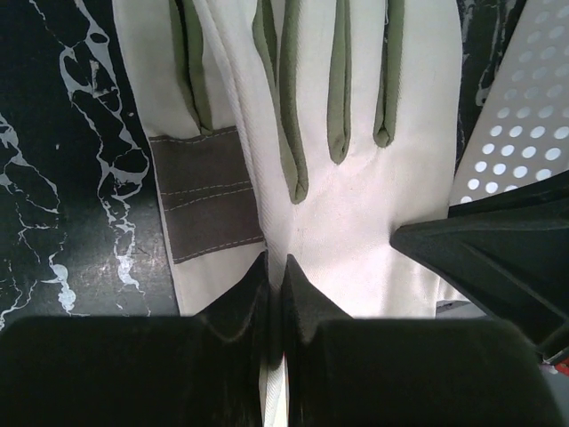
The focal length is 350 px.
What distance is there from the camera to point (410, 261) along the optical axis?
196 millimetres

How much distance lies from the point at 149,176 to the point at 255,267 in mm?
106

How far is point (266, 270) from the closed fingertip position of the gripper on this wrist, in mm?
31

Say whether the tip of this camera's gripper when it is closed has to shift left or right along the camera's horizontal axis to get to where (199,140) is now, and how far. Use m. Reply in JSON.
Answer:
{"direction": "left", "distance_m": 0.044}

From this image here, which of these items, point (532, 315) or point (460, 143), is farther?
point (460, 143)

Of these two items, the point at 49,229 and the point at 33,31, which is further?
the point at 49,229

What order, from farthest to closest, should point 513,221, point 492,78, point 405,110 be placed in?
point 492,78, point 405,110, point 513,221

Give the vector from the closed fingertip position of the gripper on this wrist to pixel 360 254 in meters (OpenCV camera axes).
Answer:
(0.044, 0.001, 0.032)

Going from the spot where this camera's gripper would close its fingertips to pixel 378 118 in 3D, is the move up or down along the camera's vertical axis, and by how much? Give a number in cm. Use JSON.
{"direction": "up", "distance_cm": 6.4}

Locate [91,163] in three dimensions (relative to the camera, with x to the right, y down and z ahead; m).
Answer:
(-0.099, -0.028, 0.183)

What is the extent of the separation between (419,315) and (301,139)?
129 mm

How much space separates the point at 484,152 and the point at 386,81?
0.16 meters

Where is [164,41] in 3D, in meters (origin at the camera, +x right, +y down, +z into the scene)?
(-0.056, -0.087, 0.172)

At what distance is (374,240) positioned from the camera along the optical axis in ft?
0.60

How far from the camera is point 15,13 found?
0.508 ft

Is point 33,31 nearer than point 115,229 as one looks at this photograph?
Yes

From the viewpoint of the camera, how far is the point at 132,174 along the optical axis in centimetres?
19.3

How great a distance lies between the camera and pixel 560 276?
143mm

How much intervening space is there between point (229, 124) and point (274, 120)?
9.2 cm

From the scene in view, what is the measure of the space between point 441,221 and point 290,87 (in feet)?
0.32

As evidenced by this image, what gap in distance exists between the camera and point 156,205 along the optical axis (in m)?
0.20

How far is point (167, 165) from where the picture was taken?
199 millimetres

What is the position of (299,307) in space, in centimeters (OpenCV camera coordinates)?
(0.5, 2.2, 8.6)

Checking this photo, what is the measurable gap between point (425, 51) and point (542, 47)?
0.582 ft

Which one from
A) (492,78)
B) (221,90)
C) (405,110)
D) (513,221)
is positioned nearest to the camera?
(513,221)

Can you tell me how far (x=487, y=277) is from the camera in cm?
16.4

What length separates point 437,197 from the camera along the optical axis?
6.92 inches
